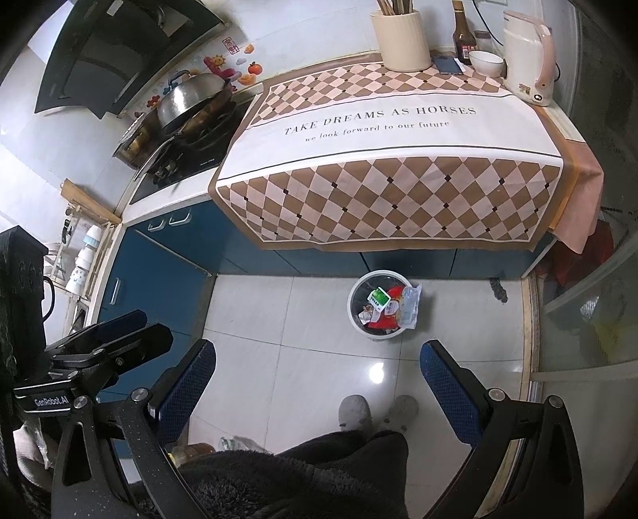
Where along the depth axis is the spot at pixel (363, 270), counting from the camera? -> 107.1 cm.
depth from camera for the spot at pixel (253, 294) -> 142.2 cm.
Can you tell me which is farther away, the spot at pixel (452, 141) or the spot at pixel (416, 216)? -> The spot at pixel (416, 216).
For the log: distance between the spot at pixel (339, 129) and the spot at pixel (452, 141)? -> 25.4 cm.
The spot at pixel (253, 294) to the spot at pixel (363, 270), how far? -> 68.7 cm.
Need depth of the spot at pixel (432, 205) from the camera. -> 50.0 cm.
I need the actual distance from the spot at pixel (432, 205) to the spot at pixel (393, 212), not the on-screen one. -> 9.5 cm.
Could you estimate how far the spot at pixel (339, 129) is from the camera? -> 50.0 cm.
